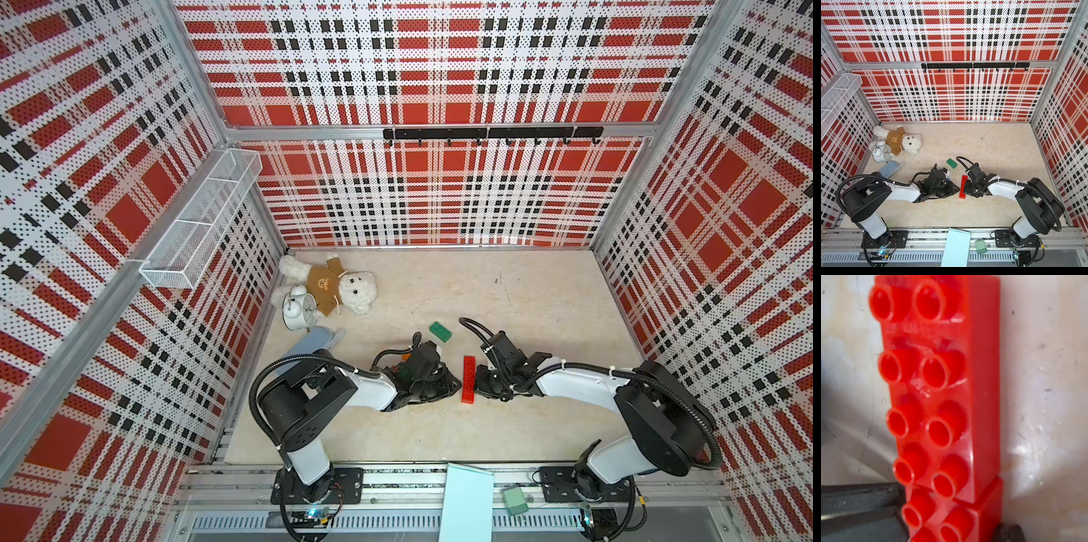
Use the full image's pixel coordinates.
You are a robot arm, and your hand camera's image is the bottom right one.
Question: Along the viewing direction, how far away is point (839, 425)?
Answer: 150 millimeters

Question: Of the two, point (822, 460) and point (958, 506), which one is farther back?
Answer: point (822, 460)

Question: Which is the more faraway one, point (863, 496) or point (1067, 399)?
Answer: point (863, 496)

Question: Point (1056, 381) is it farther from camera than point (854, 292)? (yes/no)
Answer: no

